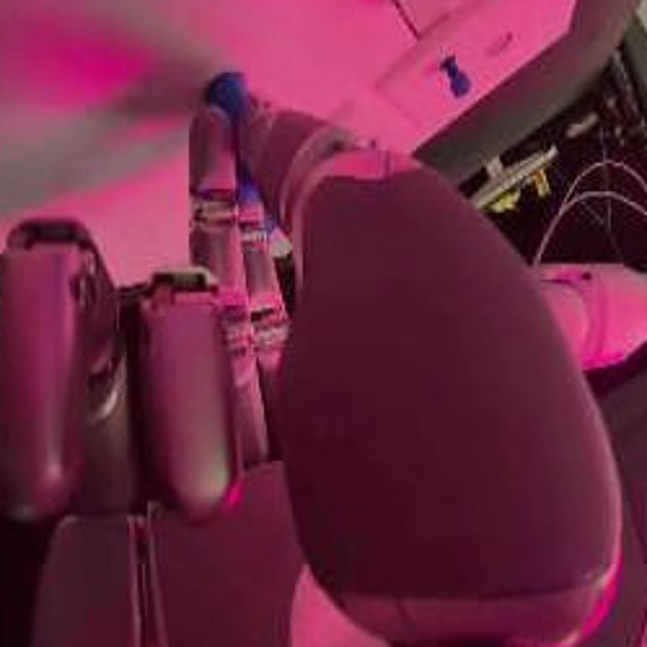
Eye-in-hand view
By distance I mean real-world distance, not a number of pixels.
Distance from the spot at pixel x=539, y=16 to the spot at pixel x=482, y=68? About 58 mm apart.
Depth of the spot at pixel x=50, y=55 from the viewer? I'd say 74 mm.
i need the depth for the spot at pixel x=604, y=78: Its depth is about 453 mm.
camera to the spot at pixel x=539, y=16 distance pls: That's 187 mm.
